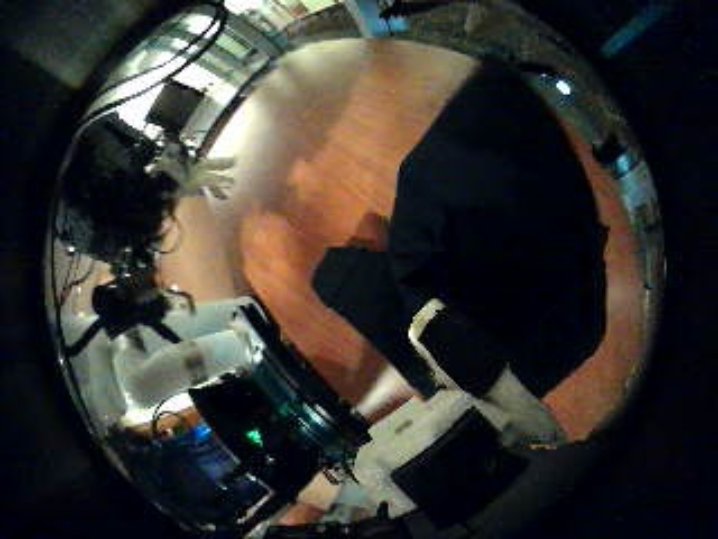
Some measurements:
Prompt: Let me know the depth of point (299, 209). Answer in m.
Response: About 0.229 meters.

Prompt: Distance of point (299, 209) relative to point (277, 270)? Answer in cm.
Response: About 9.6 centimeters.

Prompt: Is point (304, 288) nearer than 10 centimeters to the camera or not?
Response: Nope.

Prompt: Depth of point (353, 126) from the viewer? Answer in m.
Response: About 0.199 meters.

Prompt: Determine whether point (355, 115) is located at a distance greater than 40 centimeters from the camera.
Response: Nope.

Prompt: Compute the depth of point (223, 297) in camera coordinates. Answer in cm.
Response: About 155.7 centimeters.

